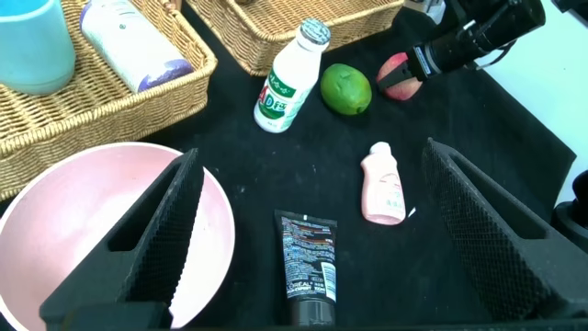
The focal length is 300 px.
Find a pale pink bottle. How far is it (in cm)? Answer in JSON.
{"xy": [382, 198], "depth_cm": 35.8}
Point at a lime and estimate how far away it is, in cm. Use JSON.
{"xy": [345, 88], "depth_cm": 40.3}
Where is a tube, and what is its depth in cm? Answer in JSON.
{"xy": [307, 233], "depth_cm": 31.8}
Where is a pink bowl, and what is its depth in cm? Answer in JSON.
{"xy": [68, 207], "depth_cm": 23.1}
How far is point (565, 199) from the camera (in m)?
0.545
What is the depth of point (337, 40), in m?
0.503
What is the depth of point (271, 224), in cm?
32.0
